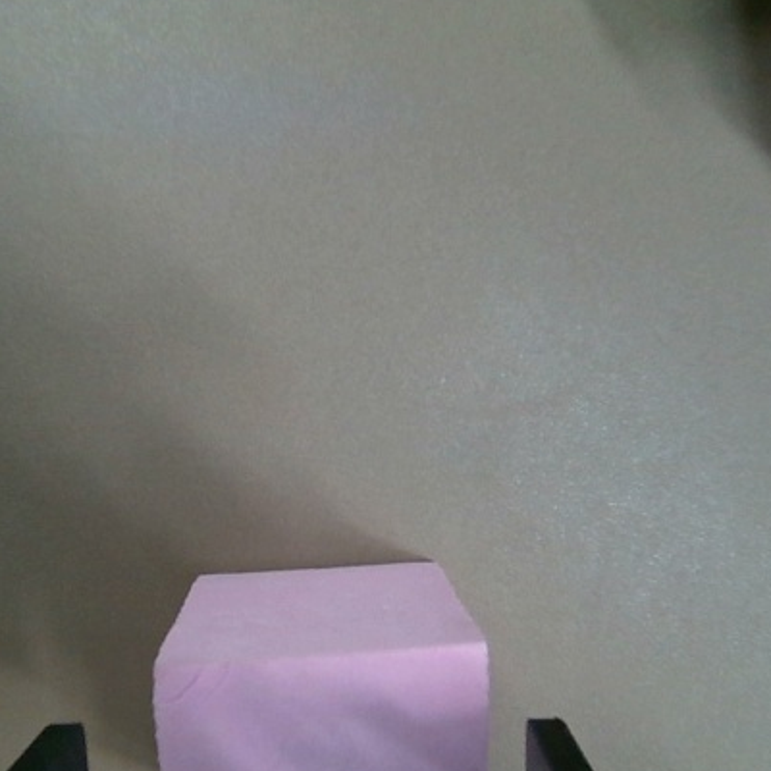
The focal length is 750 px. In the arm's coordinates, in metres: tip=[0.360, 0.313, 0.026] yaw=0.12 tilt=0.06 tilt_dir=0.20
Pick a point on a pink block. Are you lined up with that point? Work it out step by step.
Pink block: pixel (322, 764)
Going straight down, the gripper lands at: (307, 731)
Gap right in the picture ≈ 0.003 m
Gap up in the picture ≈ 0.007 m, after correcting for the viewing angle (in raw pixels, the point is below the landing spot)
Picture right, in the arm's axes = (cos(yaw), sin(yaw)) = (cos(0.12), sin(0.12)) = (0.993, 0.120)
Picture up, in the arm's axes = (-sin(yaw), cos(yaw)) = (-0.120, 0.993)
Move = gap right × picture right + gap up × picture up = 0.003 × (0.993, 0.120) + 0.007 × (-0.120, 0.993) = (0.002, 0.007) m
Goal = tip + move = (0.360, 0.313) + (0.002, 0.007) = (0.362, 0.320) m
Distance to move = √(0.002² + 0.007²) = 0.007 m
Lined up (within 0.02 m)? 0.007 < 0.02, so yes
